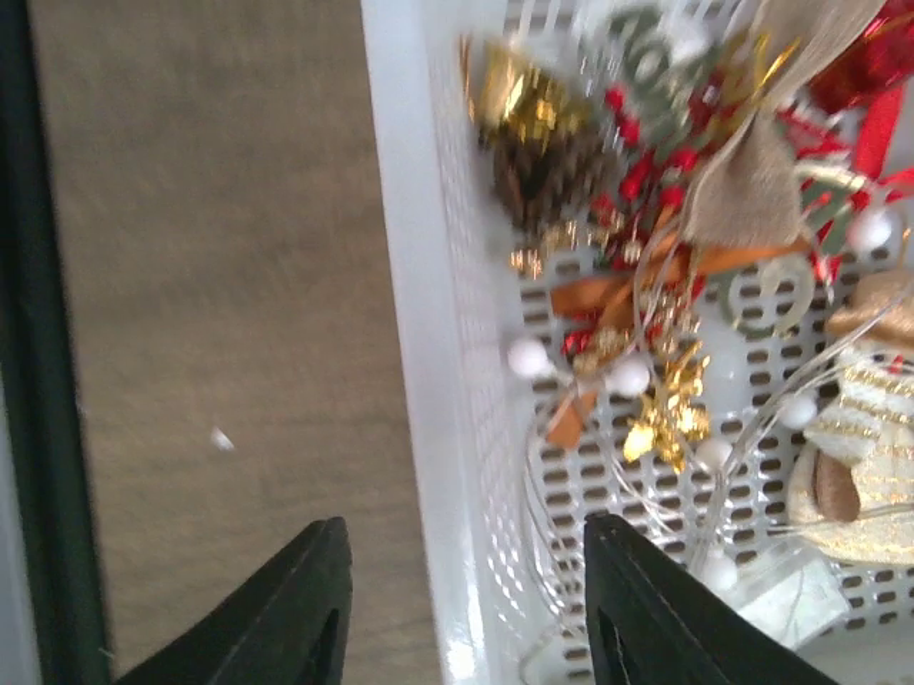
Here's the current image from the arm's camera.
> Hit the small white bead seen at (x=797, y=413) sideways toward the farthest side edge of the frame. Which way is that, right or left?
left
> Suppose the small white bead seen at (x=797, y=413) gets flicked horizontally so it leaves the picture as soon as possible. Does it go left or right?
right
